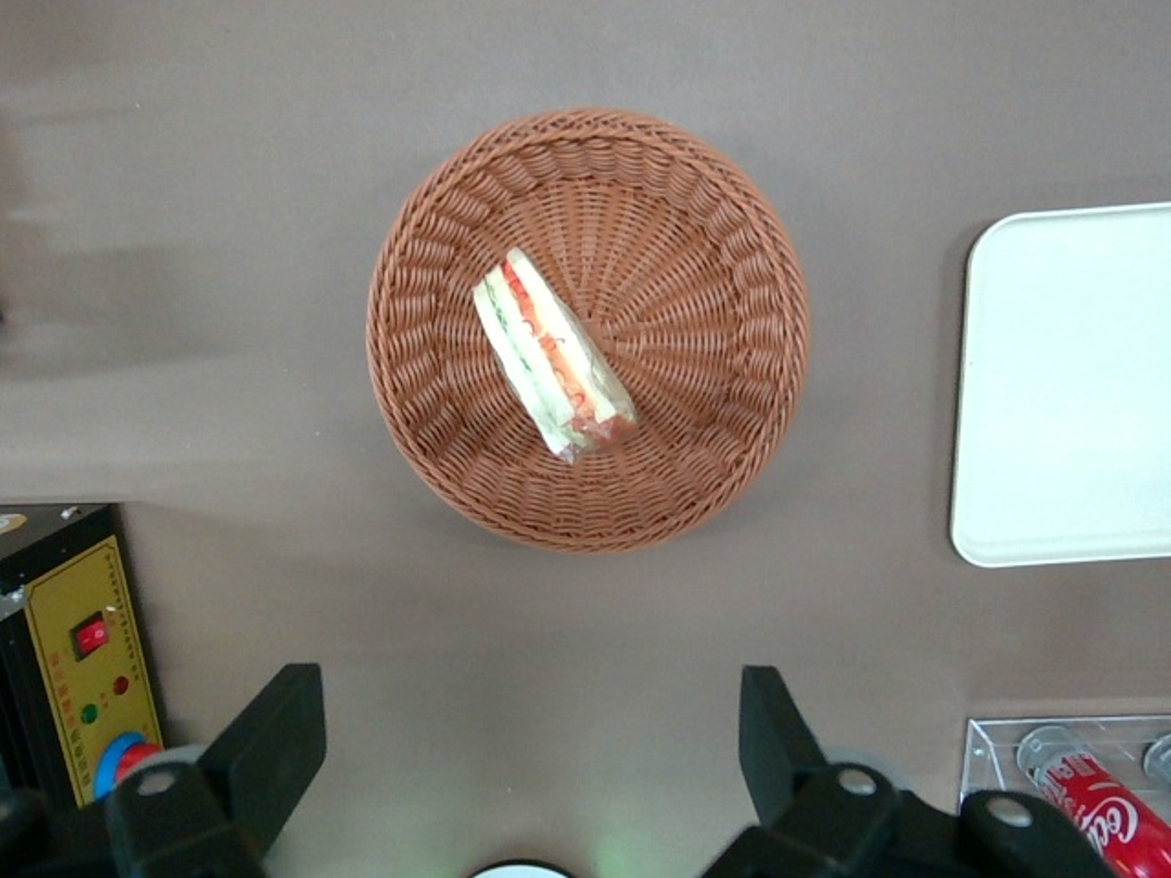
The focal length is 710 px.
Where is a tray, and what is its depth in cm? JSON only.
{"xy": [1071, 385], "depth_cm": 51.9}
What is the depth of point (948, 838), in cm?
9.8
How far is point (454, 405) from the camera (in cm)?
52.5
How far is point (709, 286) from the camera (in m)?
0.498
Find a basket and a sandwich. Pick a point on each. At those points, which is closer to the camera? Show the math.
Basket: at (712, 256), depth ~ 49.4 cm
Sandwich: at (551, 355), depth ~ 42.8 cm
Compare the depths: 42.8 < 49.4
Closer to the camera: sandwich
